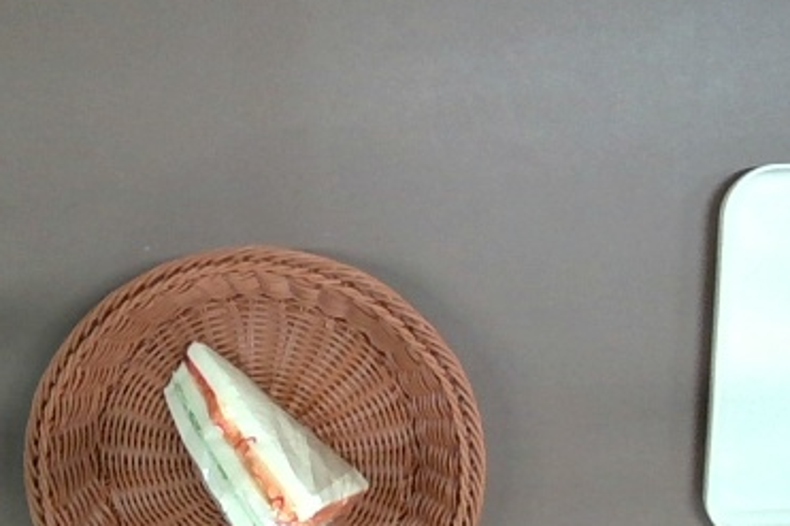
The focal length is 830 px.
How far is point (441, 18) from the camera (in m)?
0.526
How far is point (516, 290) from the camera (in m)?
0.560
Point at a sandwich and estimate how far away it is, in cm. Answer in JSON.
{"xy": [275, 480], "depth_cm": 47.4}
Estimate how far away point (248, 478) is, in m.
0.484
